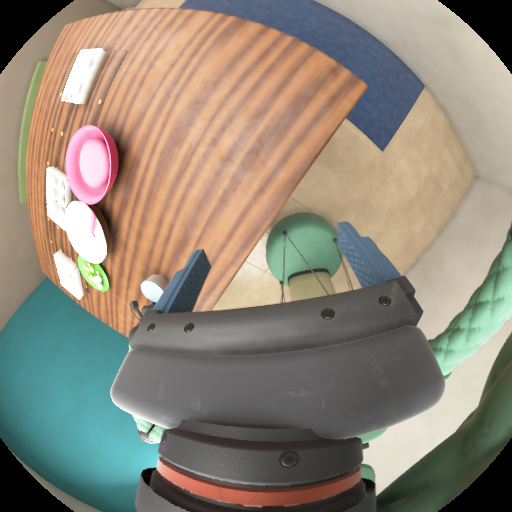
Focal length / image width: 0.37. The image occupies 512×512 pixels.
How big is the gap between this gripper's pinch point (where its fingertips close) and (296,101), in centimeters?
39.4

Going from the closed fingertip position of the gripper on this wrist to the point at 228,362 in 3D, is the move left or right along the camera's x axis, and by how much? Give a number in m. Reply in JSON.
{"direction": "left", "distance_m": 0.019}

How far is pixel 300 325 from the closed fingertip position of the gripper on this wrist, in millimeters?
101

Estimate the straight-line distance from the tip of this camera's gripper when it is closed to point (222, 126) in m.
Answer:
0.38

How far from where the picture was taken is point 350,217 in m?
1.21

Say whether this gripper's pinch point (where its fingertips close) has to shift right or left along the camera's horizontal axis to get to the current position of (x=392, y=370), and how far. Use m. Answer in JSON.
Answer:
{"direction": "right", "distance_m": 0.023}

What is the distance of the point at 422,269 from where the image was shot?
1.24 m

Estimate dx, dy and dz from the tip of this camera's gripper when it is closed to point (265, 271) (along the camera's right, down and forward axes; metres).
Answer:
(0.064, 0.132, 1.354)

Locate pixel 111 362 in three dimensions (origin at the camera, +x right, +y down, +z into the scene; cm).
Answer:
(-150.8, 111.1, 134.3)

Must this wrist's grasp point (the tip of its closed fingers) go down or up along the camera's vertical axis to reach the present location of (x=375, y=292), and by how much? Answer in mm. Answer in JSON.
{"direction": "down", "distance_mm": 21}

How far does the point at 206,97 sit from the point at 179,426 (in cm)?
52.3

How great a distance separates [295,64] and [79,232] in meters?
0.89

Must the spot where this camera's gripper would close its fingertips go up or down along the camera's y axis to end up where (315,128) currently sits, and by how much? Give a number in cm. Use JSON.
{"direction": "up", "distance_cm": 28.9}

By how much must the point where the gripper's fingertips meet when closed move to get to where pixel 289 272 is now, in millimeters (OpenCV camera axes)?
(208, 116, 1072)

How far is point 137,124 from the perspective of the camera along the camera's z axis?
13.98 inches

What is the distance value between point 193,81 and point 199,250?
453mm

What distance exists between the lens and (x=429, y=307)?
1.03 metres

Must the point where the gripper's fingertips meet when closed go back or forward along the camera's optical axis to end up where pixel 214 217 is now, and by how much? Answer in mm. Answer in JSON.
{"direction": "forward", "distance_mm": 346}

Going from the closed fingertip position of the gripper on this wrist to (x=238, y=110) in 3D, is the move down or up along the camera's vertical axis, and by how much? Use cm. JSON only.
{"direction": "up", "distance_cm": 32.8}

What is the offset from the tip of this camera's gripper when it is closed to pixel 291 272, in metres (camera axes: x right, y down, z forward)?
(0.221, 0.116, 1.071)
